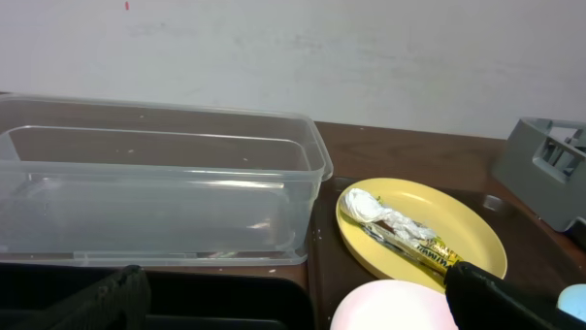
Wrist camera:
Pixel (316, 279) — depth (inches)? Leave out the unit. 11.6
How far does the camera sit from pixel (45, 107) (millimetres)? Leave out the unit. 319
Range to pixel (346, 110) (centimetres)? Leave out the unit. 61.5
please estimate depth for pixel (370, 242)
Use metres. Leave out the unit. 0.341
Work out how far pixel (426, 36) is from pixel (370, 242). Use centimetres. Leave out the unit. 40.9
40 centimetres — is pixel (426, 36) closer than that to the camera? No.
